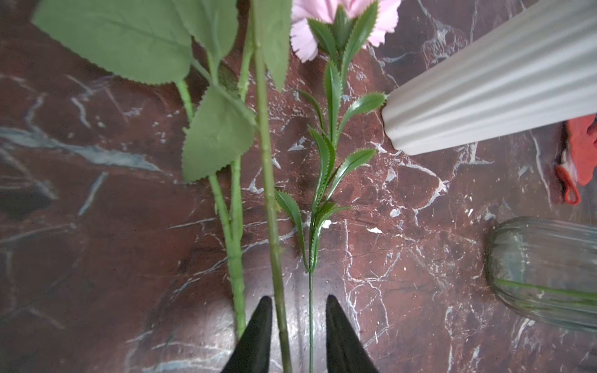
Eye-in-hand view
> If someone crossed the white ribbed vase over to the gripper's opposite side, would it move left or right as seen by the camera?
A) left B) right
A
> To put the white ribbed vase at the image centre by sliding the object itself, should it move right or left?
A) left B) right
A
